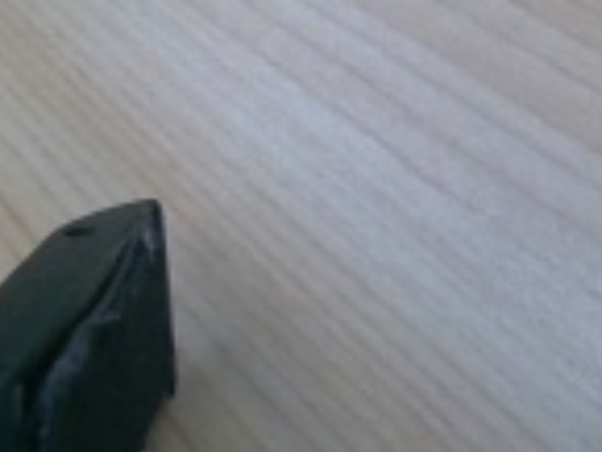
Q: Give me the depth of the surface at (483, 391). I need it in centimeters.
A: about 10.8 cm
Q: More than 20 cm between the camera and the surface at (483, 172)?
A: no
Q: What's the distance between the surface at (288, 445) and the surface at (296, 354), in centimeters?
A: about 1.1 cm
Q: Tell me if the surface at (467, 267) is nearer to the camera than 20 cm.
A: yes
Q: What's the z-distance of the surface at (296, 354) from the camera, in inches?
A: about 4.4 in
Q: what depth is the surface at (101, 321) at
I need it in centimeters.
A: about 7.4 cm
